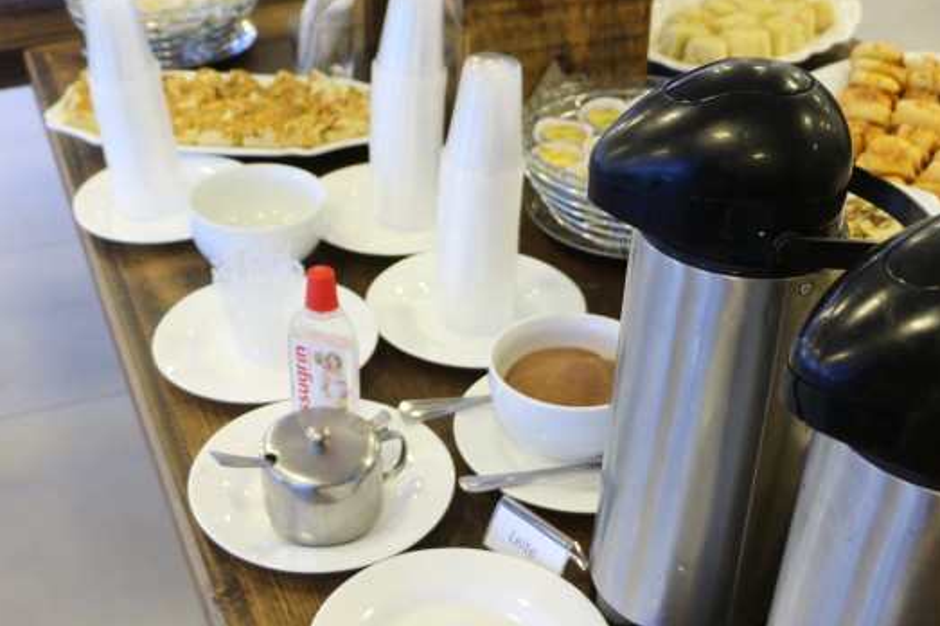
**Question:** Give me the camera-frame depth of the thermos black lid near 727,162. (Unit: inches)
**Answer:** about 37.1 in

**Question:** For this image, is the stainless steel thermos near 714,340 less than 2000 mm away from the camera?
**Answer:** yes

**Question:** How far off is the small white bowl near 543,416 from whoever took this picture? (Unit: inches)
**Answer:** about 48.1 in

